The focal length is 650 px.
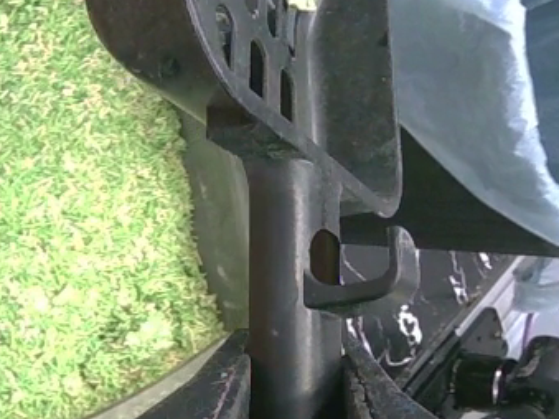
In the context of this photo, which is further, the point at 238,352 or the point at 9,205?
the point at 9,205

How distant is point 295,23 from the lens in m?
0.17

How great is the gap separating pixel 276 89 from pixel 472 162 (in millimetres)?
185

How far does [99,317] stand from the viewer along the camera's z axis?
414 mm

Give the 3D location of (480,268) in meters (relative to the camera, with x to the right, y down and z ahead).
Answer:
(0.237, 0.069, 0.749)

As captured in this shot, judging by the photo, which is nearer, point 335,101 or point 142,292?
point 335,101

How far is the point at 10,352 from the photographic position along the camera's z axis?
0.38 metres

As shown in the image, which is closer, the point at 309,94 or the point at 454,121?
the point at 309,94

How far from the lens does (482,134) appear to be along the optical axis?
0.30 m

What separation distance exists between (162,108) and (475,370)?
428 mm

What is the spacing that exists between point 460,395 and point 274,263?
0.61 metres

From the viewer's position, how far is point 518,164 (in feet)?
0.95

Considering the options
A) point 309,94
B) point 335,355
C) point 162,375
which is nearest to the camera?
point 335,355

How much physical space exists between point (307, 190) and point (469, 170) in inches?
8.01

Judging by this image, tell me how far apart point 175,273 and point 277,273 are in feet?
1.12

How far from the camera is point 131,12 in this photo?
0.352ft

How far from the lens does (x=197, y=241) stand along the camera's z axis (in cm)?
46.9

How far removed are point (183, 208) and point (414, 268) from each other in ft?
1.14

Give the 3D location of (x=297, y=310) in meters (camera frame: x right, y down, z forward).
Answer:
(0.003, 0.019, 0.119)

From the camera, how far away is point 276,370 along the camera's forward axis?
0.12 metres

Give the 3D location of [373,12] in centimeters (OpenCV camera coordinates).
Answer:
(2.5, -5.3, 17.8)

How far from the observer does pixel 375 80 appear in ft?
0.58

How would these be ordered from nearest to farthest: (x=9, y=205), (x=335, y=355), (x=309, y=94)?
(x=335, y=355) < (x=309, y=94) < (x=9, y=205)
